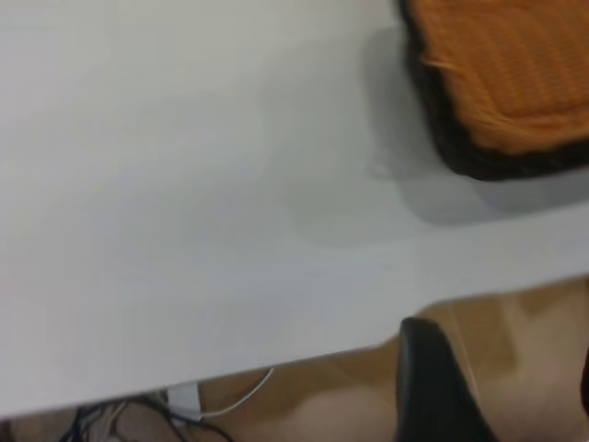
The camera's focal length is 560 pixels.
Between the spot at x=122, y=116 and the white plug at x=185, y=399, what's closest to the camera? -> spot at x=122, y=116
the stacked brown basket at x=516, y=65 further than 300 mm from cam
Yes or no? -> Yes
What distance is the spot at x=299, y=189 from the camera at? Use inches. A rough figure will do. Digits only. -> 20
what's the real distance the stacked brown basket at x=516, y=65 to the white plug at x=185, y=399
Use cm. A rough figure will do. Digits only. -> 99
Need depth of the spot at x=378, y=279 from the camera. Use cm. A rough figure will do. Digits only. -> 47
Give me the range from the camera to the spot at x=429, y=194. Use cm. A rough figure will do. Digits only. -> 50
